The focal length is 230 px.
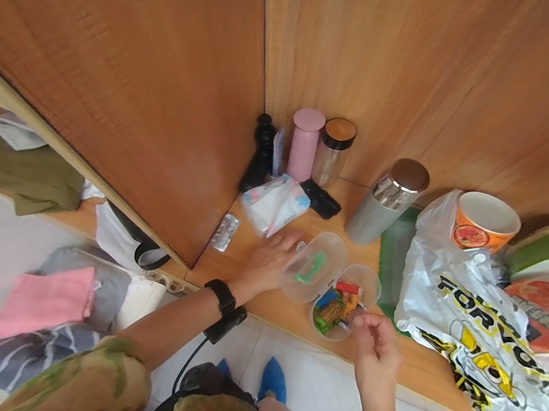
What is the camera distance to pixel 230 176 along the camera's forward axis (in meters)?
0.51

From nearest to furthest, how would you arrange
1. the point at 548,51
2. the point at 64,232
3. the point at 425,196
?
1. the point at 548,51
2. the point at 425,196
3. the point at 64,232

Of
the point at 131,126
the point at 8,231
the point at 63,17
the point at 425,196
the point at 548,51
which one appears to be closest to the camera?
the point at 63,17

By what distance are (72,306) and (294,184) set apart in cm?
72.4

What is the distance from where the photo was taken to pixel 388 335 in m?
0.32

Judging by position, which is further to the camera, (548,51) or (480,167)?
(480,167)

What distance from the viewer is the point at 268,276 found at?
0.42 meters

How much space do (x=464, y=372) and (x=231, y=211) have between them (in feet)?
1.63

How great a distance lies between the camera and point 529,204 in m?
0.46

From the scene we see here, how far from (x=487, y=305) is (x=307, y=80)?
1.556 ft

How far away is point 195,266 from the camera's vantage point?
0.49 m

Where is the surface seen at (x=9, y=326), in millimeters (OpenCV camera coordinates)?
(-689, 315, 609)

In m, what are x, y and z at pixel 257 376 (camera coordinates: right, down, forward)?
(-0.077, 0.776, 1.063)

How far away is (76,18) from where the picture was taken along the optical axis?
0.505 feet

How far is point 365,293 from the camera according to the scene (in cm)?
46.2

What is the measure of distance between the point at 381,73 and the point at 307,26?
13.9cm

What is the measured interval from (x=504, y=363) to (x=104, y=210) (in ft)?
2.52

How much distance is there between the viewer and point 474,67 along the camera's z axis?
33.0cm

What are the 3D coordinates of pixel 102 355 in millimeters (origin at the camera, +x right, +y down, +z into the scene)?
(-185, 163, 253)

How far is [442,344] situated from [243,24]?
22.13 inches

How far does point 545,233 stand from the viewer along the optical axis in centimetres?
43.4

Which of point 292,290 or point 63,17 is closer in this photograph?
point 63,17

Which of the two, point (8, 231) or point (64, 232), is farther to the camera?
point (64, 232)
